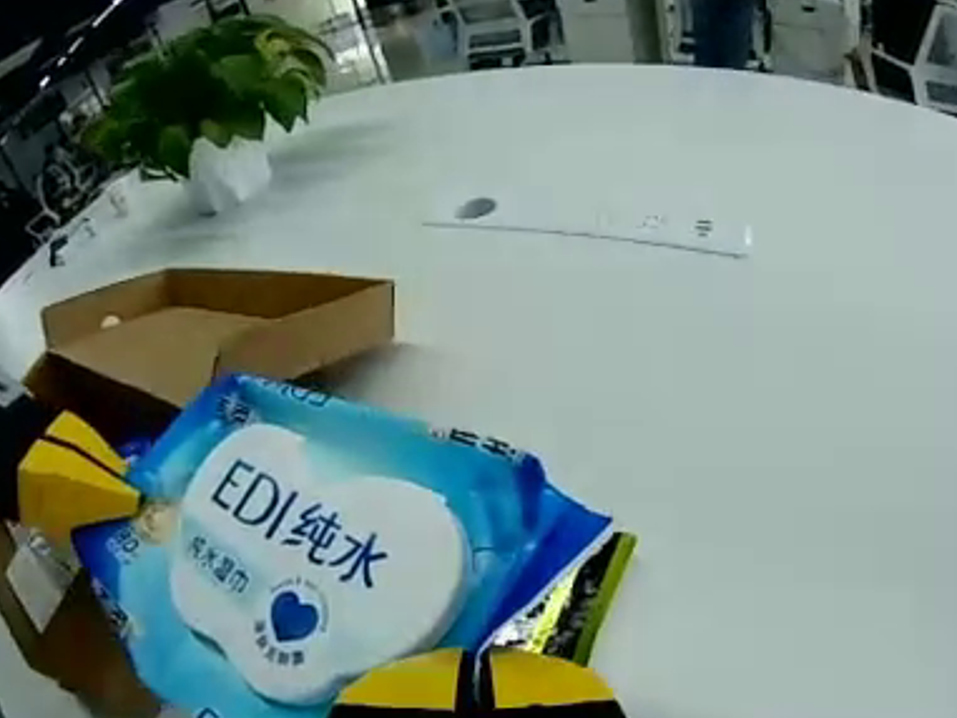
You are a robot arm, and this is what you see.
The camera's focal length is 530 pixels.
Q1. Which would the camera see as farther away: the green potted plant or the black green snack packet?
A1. The green potted plant

